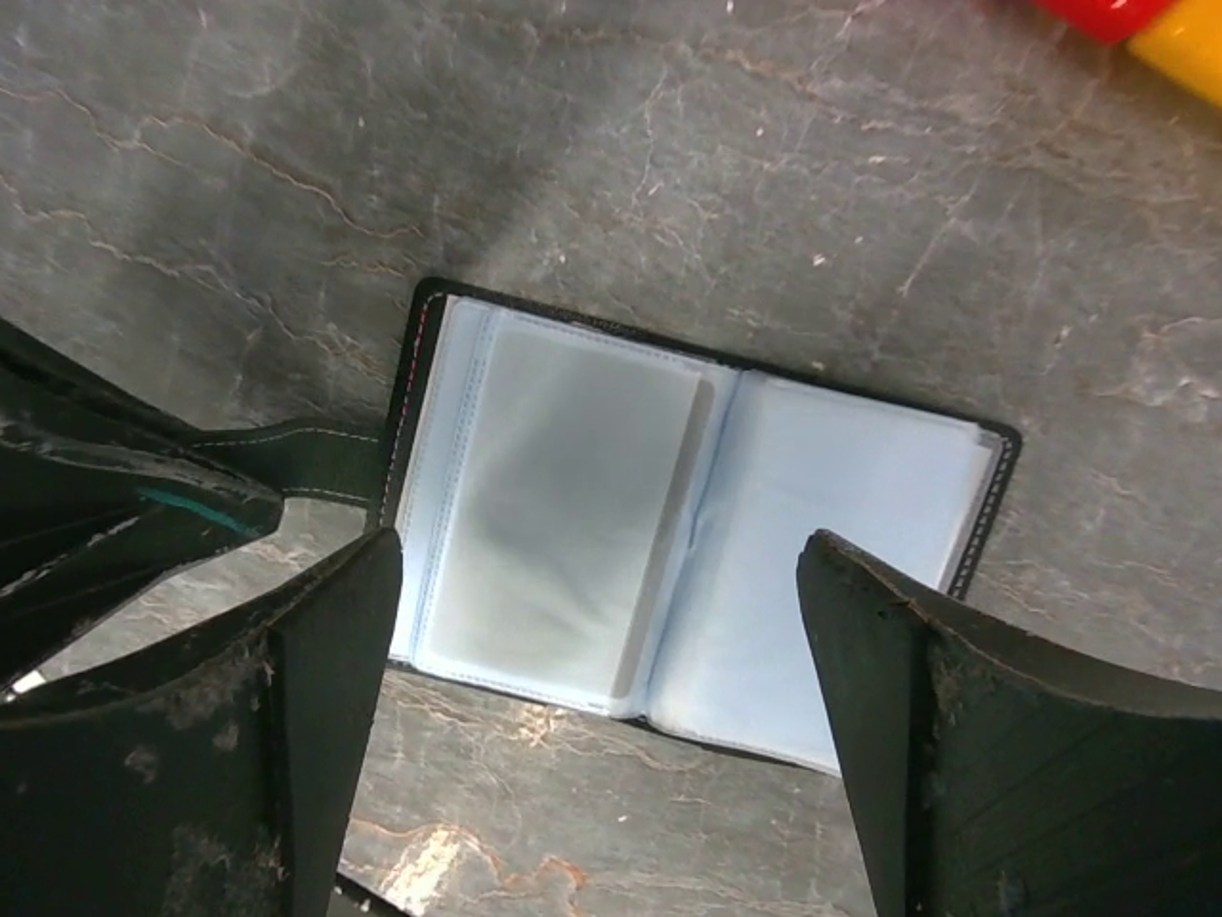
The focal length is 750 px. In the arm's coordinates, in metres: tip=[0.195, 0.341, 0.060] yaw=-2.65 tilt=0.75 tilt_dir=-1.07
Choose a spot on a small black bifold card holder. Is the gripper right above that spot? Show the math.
Small black bifold card holder: at (688, 554)
Where the gripper would land: (599, 511)
Gap right in the image ≈ 0.022 m
Gap up in the image ≈ -0.012 m
Image right, in the arm's axes = (cos(yaw), sin(yaw)) = (cos(-2.65), sin(-2.65)) = (-0.882, -0.472)
Image up, in the arm's axes = (-sin(yaw), cos(yaw)) = (0.472, -0.882)
Move = gap right · image right + gap up · image up = 0.022 · (-0.882, -0.472) + (-0.012) · (0.472, -0.882) = (-0.025, 0.000) m
Goal = tip + move = (0.195, 0.341) + (-0.025, 0.000) = (0.170, 0.341) m
Length of the move = √((-0.025)² + 0.000²) = 0.025 m
Lined up (within 0.02 m)? 0.025 ≥ 0.02, so no
